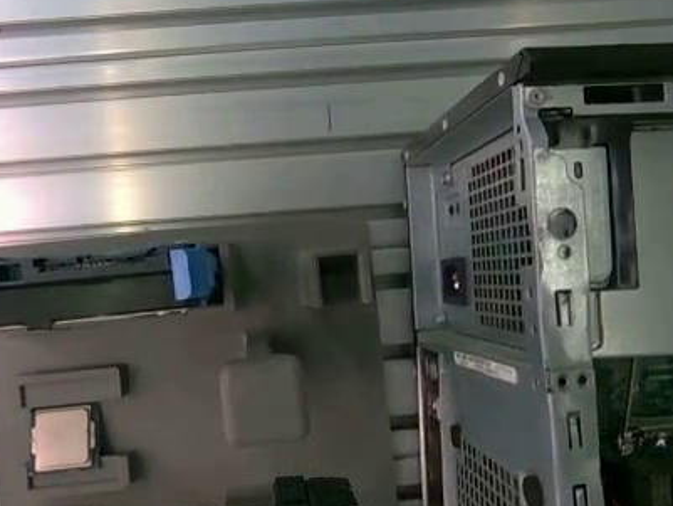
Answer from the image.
[request] Compare the disk at (x=52, y=286) with the small chip at (x=62, y=437): which one is closer to the camera? Return JSON.
[reply] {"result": "disk"}
[request] So how far away from us is the spot at pixel (x=328, y=464) in this picture (cm)? Return JSON.
[reply] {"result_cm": 37.0}
[request] What's farther from the viewpoint: the spot at pixel (x=499, y=432) or the spot at pixel (x=69, y=150)? Return JSON.
[reply] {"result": "spot at pixel (x=69, y=150)"}
[request] Distance of the spot at pixel (x=658, y=93) from the lens (cm)? Return JSON.
[reply] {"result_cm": 22.8}
[request] depth of the spot at pixel (x=630, y=394)
Report lengths in cm. Return JSON.
[reply] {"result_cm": 37.4}
[request] Distance of the disk at (x=52, y=286) relative to the small chip at (x=62, y=437) (cm)? Return JSON.
[reply] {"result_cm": 16.5}
[request] Is the spot at pixel (x=173, y=414) less than 90 cm away from where the picture was taken? Return JSON.
[reply] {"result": true}
